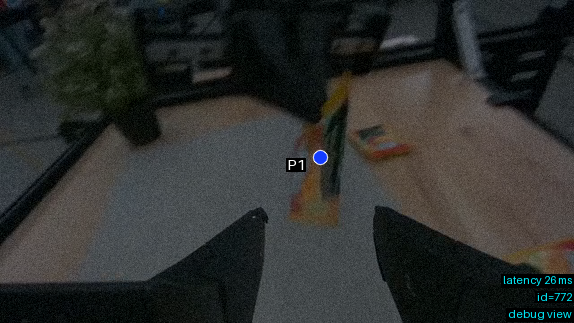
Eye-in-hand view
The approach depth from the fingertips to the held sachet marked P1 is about 5.5 cm.
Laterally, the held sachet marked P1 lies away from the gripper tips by 0.7 cm to the right.
